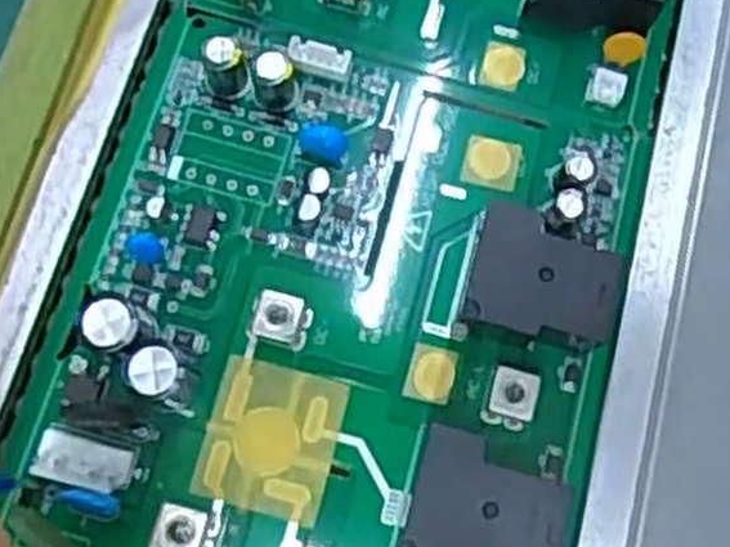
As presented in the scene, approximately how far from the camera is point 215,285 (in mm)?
238

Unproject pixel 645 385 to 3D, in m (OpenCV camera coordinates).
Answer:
(0.061, 0.024, 0.227)

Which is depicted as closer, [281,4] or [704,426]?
[704,426]

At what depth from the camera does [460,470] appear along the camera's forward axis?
212 millimetres

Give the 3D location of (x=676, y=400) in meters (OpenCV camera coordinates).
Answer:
(0.067, 0.027, 0.222)

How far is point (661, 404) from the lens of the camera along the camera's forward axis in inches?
8.78

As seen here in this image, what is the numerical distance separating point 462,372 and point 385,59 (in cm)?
7.8

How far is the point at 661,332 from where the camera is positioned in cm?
22.9

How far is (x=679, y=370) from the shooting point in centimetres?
22.4

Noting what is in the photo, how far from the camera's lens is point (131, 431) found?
23.0 cm

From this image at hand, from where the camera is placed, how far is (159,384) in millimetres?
214

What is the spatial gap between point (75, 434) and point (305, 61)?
0.326ft

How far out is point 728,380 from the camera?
22.3 centimetres

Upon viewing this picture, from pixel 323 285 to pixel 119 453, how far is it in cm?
5.7

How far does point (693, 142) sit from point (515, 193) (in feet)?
0.144

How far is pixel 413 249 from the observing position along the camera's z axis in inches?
9.47

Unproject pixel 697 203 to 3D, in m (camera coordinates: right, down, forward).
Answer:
(0.077, -0.016, 0.235)

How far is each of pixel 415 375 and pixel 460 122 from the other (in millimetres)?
62

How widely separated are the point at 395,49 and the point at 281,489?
4.22 inches
